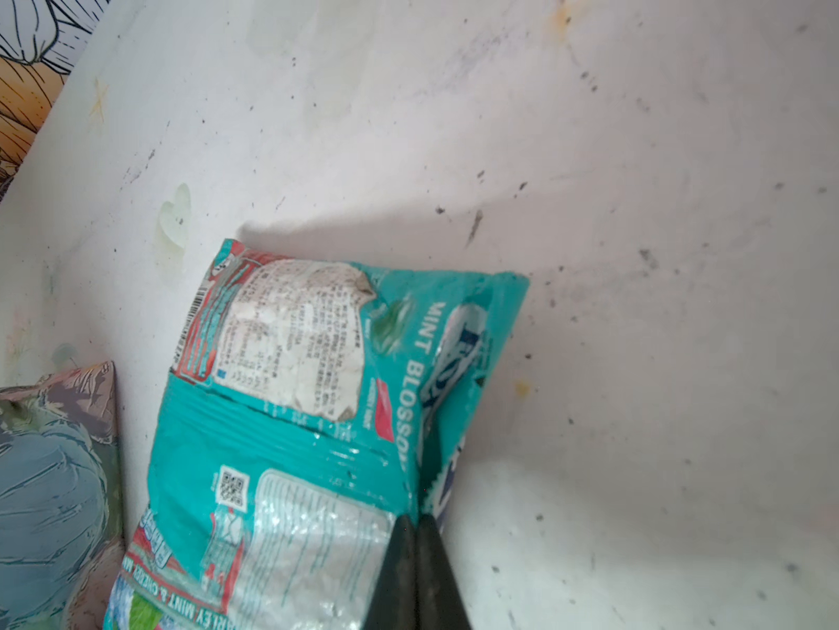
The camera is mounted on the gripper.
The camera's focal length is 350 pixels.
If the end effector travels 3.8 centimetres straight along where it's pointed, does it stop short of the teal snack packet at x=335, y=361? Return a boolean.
False
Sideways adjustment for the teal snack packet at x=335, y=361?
0.022 metres left.
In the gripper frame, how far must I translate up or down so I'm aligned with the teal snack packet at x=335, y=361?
0.038 metres up.
